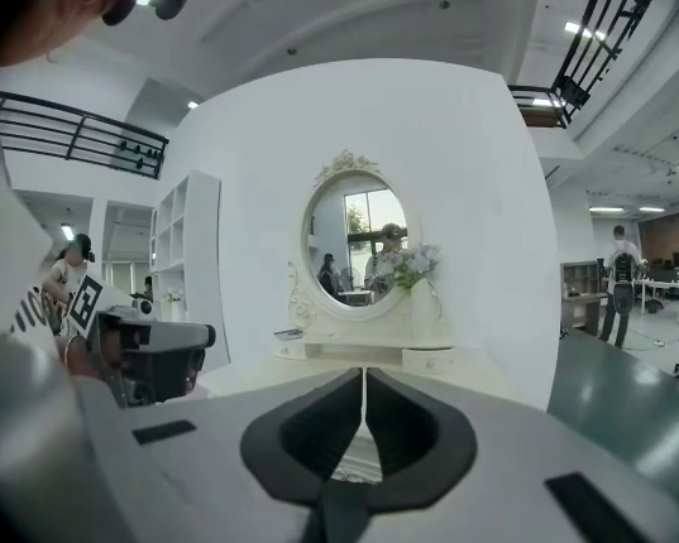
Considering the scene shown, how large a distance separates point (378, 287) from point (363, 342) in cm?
22.9

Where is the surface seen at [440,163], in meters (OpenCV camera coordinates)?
(0.382, -0.424, 0.616)

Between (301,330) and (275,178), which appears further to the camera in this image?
(275,178)

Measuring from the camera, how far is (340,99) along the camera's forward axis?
0.810m

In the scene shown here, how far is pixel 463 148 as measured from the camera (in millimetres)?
575

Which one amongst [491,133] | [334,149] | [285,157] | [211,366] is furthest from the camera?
[211,366]

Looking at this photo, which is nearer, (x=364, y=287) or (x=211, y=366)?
(x=364, y=287)

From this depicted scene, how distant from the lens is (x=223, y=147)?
4.311 feet

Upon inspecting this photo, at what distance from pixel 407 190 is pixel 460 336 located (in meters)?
0.586

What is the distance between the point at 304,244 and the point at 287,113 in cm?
89.2

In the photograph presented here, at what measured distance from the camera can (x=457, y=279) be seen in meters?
0.605

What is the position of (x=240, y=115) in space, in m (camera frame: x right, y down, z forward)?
(-0.845, -1.272, 1.243)

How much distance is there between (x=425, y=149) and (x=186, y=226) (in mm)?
1432

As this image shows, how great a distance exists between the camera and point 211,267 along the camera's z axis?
124.4 cm

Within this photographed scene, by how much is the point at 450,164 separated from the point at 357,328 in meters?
0.751

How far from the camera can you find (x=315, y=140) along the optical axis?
87.1 cm

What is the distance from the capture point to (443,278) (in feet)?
2.058

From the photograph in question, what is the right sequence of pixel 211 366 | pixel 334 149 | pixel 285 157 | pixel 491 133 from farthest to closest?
pixel 211 366 → pixel 285 157 → pixel 334 149 → pixel 491 133

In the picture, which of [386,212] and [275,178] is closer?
[386,212]

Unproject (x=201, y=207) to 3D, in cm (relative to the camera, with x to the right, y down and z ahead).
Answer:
(-98.1, -44.5, 118.2)

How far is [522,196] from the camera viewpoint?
49.1 cm

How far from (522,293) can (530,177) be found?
454 mm

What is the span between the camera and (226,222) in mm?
1228
